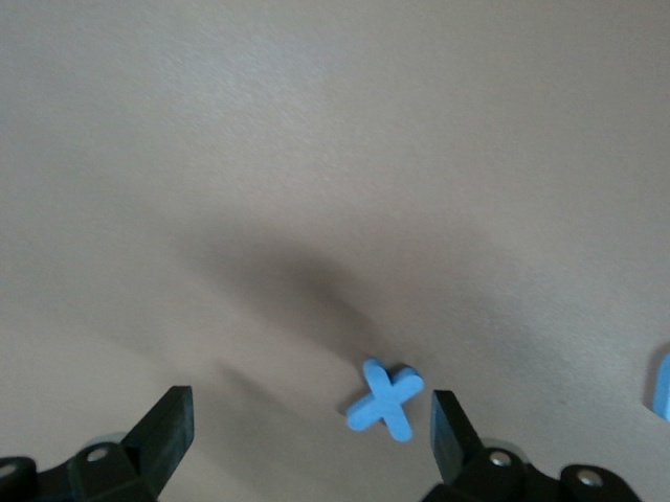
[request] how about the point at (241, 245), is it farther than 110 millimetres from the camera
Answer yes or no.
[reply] Yes
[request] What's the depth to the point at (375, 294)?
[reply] 179 millimetres
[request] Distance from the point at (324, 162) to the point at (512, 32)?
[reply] 93 millimetres
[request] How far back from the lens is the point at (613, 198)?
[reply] 173 millimetres
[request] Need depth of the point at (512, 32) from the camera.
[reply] 164 millimetres
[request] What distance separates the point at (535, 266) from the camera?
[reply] 177 millimetres
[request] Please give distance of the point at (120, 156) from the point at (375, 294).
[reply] 124 millimetres
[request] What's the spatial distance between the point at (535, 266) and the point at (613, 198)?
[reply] 44 millimetres
